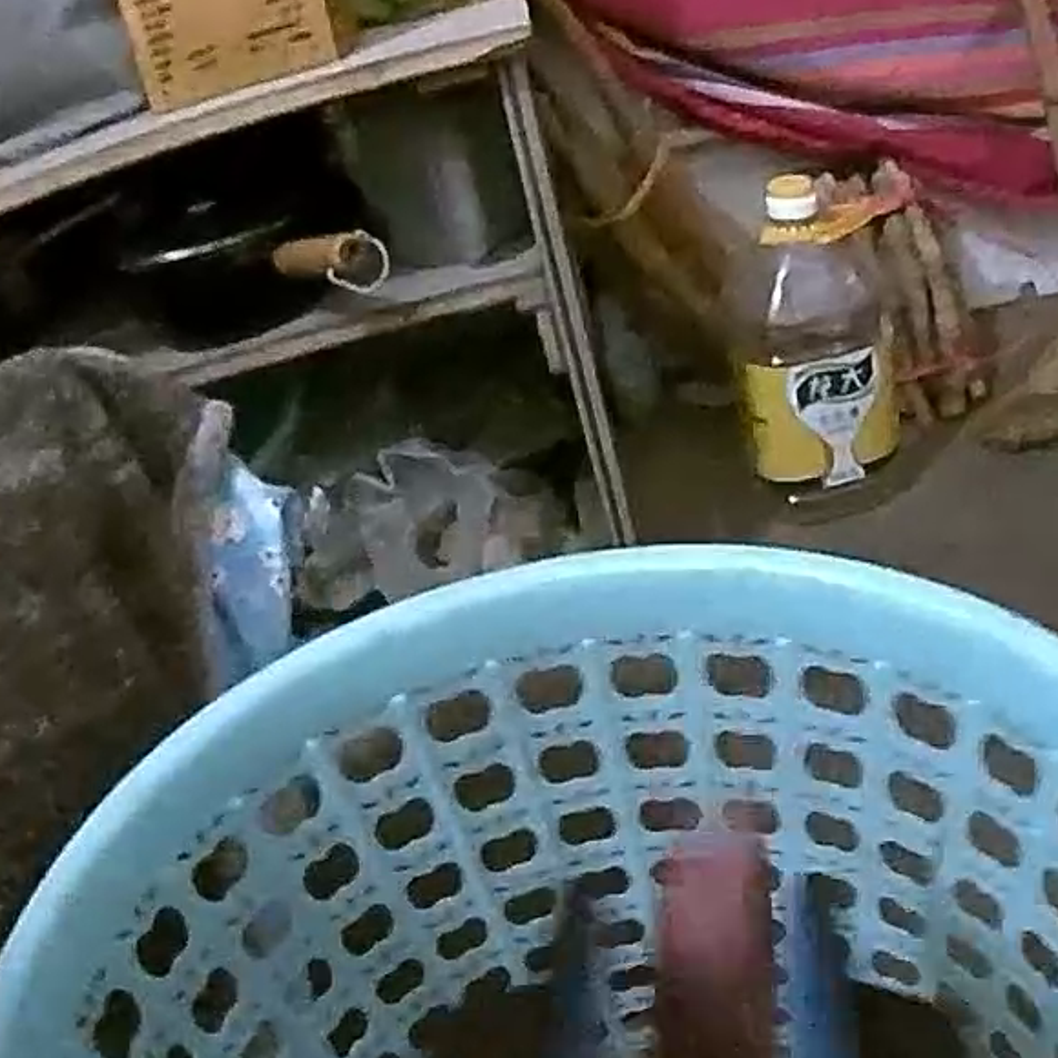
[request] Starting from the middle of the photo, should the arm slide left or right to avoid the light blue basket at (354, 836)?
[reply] right
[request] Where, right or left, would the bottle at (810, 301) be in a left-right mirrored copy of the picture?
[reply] left
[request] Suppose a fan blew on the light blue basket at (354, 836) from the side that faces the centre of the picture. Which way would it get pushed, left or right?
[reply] left
